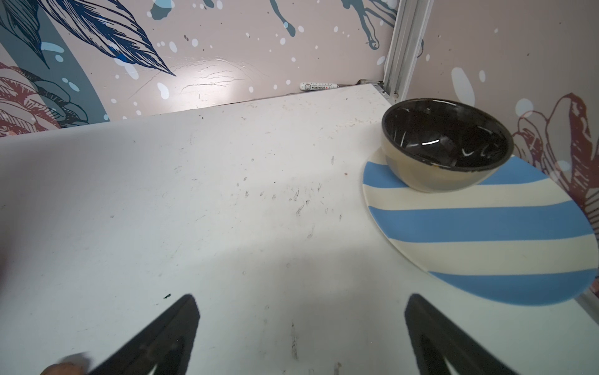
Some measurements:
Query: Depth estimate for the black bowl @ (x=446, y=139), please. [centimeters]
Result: approximately 23.2 centimeters
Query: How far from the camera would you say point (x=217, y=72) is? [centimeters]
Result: approximately 41.1 centimeters
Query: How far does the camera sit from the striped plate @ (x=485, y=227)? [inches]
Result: approximately 7.9 inches
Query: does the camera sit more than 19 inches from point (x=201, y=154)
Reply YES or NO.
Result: NO
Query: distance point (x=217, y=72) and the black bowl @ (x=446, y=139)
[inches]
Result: approximately 15.9 inches
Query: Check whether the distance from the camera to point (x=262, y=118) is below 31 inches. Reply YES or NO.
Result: YES
